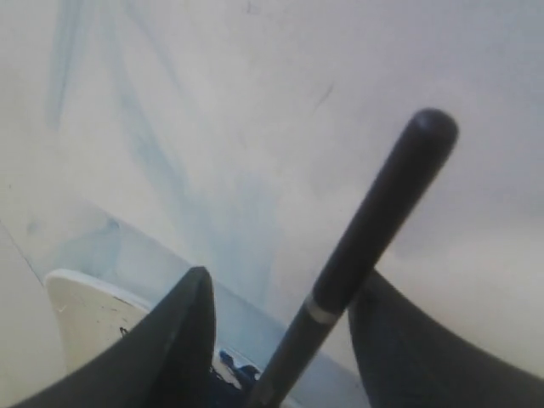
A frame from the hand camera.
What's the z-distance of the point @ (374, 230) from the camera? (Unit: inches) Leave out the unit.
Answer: 3
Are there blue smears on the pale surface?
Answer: Yes, there are light blue smears on it.
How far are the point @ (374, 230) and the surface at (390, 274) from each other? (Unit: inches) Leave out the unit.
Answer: 2
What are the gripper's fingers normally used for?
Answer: They are used for grasping and holding objects.
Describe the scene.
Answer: Two dark gripper fingers reach in from the bottom, with a long black rod with a rounded end between them. Behind them is a pale surface with light blue smears. At the lower left is part of a white-rimmed object with dark markings.
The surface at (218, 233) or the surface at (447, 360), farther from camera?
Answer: surface at (218, 233)
